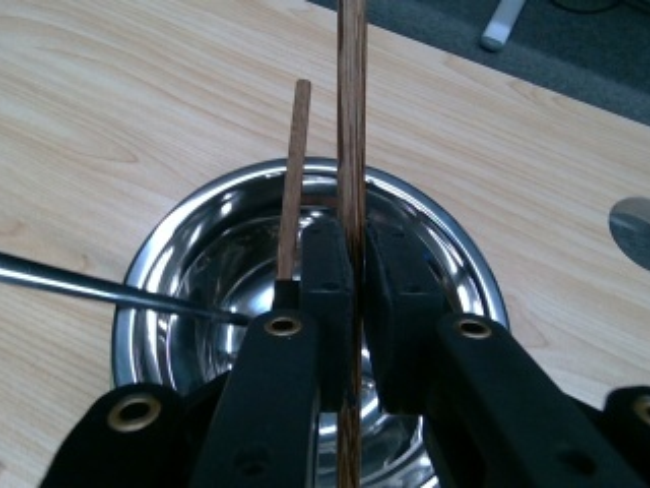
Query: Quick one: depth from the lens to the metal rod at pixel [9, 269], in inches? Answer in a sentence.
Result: The distance from the camera to the metal rod at pixel [9, 269] is 5.1 in.
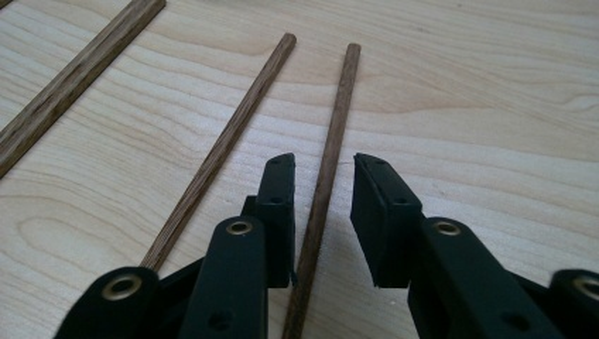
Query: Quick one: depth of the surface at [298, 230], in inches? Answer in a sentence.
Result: The distance from the camera to the surface at [298, 230] is 4.7 in.
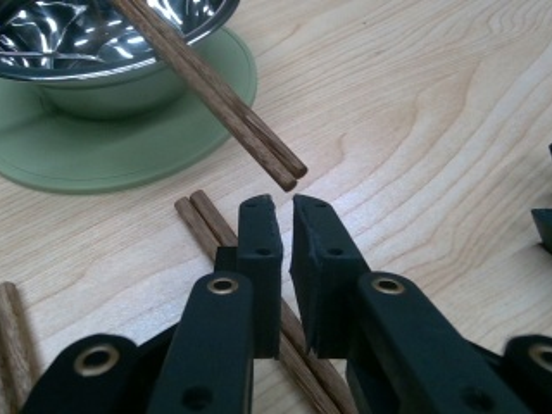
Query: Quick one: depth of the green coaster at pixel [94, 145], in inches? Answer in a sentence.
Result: The distance from the camera to the green coaster at pixel [94, 145] is 7.0 in.
